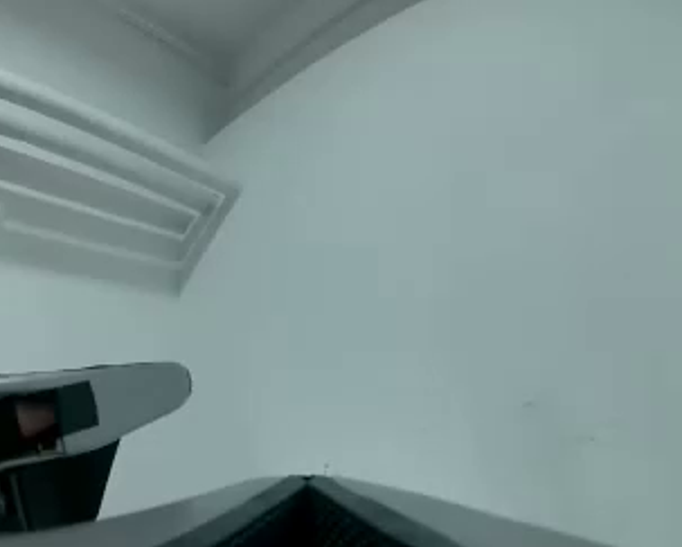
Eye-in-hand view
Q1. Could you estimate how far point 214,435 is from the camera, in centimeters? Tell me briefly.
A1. Point 214,435 has a depth from the camera of 114.7 centimeters.

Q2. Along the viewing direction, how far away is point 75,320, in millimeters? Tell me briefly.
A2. The estimated depth of point 75,320 from the camera is 1111 millimeters.

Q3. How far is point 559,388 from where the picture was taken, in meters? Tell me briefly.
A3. The camera is separated from point 559,388 by 0.607 meters.

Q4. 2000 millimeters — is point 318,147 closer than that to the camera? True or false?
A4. true

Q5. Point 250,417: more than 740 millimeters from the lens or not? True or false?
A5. true

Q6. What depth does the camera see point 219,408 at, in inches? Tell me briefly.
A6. Measured from the camera, point 219,408 is 45.7 inches away.

